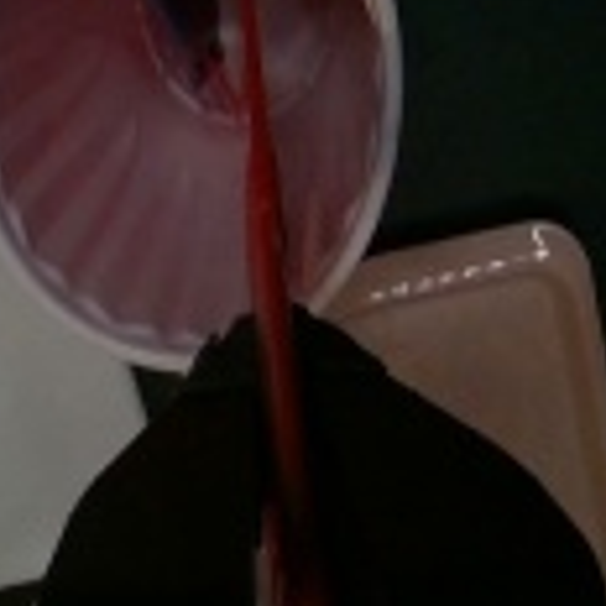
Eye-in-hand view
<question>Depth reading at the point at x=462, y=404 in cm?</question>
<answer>32.5 centimetres</answer>
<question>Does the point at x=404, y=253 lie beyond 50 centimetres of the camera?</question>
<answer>no</answer>
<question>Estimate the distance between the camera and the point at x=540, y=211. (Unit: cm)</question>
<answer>29.9 centimetres</answer>
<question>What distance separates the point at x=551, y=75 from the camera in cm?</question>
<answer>28.3 centimetres</answer>
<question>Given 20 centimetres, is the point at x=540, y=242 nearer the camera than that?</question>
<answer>no</answer>
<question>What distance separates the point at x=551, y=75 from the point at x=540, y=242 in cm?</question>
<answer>4.5 centimetres</answer>
